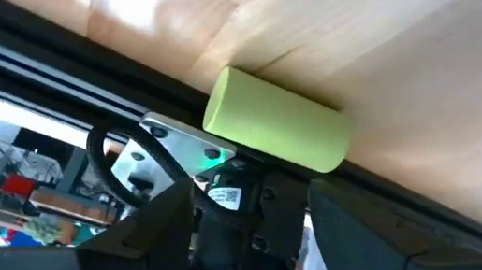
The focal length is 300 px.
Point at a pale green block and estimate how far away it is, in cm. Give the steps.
Position in the image: (257, 114)
Edges: (268, 152), (290, 92)
Apparent size = √((290 - 268)² + (152 - 92)²) = 64 px
True size ≈ 2.8 cm
Distance from the camera = focal length · true size / apparent size = 300 · 2.8 / 64 = 13.1 cm
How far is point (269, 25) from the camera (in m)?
0.106
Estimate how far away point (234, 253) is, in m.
0.158
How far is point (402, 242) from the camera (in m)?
0.062
